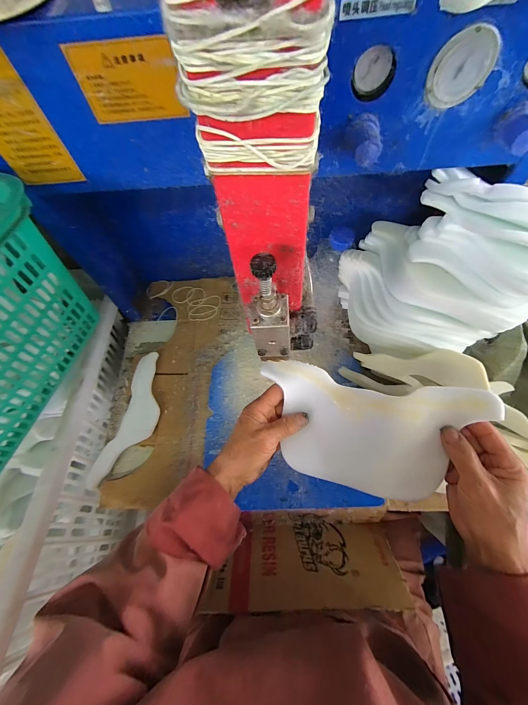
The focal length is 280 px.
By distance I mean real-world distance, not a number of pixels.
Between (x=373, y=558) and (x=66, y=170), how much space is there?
71.5cm

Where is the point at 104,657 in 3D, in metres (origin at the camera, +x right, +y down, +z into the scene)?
(-0.127, 0.243, 0.224)

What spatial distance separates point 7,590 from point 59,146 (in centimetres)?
53.1

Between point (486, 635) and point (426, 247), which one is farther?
point (426, 247)

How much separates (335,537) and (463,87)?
2.092ft

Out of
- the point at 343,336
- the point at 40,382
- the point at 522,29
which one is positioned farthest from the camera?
the point at 343,336

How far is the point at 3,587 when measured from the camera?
0.345m

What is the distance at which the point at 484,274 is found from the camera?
0.349 m

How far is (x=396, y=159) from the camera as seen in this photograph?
13.30 inches

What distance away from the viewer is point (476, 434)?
0.304 meters

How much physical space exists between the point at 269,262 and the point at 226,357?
396 mm

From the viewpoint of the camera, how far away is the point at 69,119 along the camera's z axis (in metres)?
0.299

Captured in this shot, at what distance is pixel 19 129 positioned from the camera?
0.305 m

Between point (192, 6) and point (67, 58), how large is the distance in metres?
0.254

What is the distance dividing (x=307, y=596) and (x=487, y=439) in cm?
34.5

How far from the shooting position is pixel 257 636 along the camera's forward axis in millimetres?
309

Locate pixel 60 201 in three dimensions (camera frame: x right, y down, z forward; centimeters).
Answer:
(-31.6, -23.3, 43.4)

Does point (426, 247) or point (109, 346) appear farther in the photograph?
point (109, 346)

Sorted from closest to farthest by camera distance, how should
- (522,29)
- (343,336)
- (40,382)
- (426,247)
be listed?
(522,29)
(426,247)
(40,382)
(343,336)

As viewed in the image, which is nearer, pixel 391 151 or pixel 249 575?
pixel 391 151

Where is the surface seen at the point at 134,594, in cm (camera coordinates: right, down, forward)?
(-12.3, 23.1, 26.8)

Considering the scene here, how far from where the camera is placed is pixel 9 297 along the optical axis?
33.7 centimetres

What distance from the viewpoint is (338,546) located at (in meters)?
0.487
